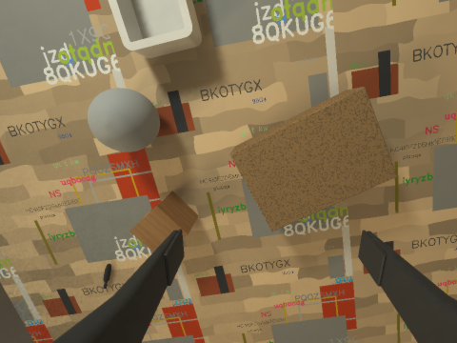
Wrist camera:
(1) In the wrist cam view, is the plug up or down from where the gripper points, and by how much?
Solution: 13.7 cm down in the wrist view.
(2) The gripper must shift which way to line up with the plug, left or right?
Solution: Left for the plug.
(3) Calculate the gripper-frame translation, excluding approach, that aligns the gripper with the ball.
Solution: Go 11.8 cm left and 5.8 cm up.
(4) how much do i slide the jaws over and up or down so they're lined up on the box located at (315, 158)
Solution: Needs 4.6 cm right and 2.4 cm up to point at the box located at (315, 158).
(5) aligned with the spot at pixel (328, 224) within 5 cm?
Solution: no
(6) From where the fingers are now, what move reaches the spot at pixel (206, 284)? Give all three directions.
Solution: Go 7.4 cm left, 15.6 cm down and 14.2 cm forward.
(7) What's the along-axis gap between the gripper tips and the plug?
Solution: 13.8 cm more.
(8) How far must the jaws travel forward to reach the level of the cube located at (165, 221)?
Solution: About 10.2 cm.
